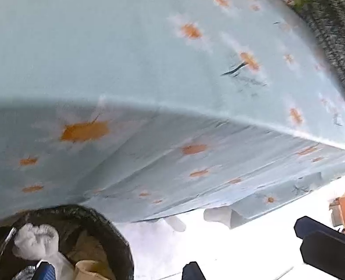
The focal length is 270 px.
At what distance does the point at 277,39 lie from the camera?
0.366 metres

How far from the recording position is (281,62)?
12.61 inches

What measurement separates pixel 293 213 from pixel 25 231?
200.2cm

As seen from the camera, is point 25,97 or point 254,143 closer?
point 25,97

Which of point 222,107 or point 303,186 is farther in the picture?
point 303,186

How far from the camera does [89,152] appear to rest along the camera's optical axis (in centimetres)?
17.7

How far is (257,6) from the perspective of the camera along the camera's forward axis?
15.26 inches

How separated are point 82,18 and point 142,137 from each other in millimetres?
83

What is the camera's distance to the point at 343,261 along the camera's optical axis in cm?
12.2

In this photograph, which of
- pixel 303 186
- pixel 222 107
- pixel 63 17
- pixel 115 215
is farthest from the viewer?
pixel 303 186

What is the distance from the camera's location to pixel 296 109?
11.07 inches

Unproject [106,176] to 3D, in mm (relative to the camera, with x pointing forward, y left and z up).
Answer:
(253, 62, -34)

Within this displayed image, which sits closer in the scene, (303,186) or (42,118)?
(42,118)

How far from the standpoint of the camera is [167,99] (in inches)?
5.87

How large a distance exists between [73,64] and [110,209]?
0.354m

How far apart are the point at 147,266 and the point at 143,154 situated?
3.177 feet

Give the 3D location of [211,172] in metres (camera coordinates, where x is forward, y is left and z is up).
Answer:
(0.329, -0.048, -0.037)

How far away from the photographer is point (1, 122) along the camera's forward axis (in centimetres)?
10.5

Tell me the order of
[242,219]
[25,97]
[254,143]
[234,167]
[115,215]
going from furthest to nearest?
1. [242,219]
2. [115,215]
3. [234,167]
4. [254,143]
5. [25,97]

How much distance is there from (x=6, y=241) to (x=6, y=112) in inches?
12.53

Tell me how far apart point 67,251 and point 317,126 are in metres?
0.471

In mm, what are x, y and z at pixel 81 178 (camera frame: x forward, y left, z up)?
(242, 84, -35)

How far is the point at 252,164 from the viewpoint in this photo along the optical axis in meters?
0.334
